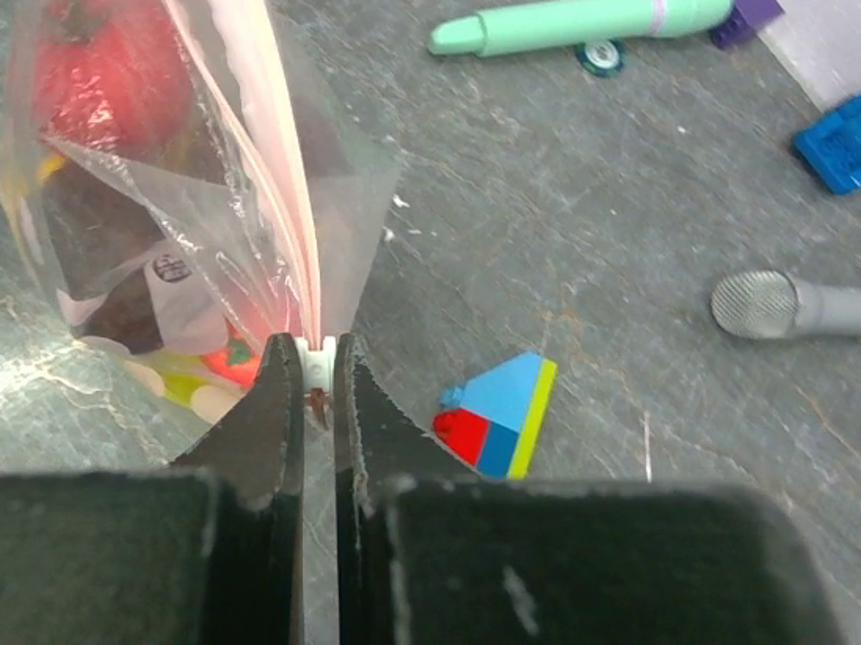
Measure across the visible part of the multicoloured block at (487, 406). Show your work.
Real size ~ 5.6 cm
Edges: (444, 392), (539, 424)
Size in pixels = sqrt((539 - 444)**2 + (424 - 392)**2) = 100 px
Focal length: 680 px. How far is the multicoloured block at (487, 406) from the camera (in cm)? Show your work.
Depth = focal length * real size / size in pixels = 680 * 5.6 / 100 = 38.1 cm
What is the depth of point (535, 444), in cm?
41.4
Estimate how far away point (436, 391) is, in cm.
41.4
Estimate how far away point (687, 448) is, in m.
0.43
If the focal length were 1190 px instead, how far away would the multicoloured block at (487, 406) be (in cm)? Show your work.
Depth = focal length * real size / size in pixels = 1190 * 5.6 / 100 = 66.6 cm
